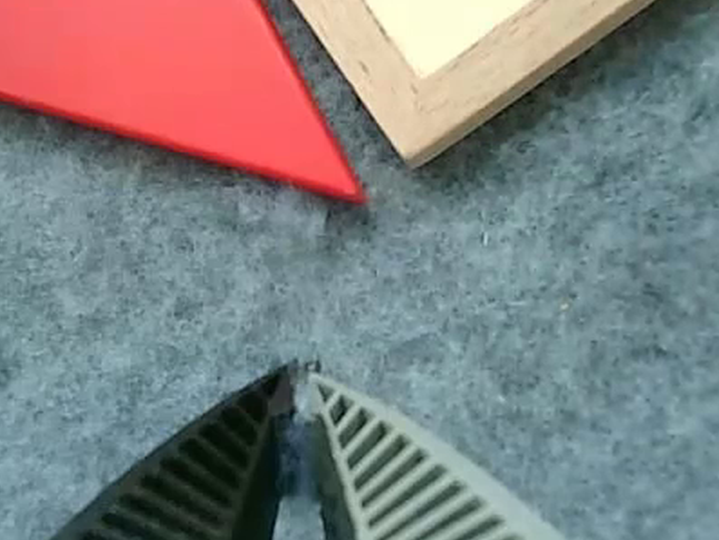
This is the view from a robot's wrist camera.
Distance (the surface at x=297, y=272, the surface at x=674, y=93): 67 millimetres
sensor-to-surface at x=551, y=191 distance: 133 millimetres
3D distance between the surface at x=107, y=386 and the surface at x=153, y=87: 54 millimetres
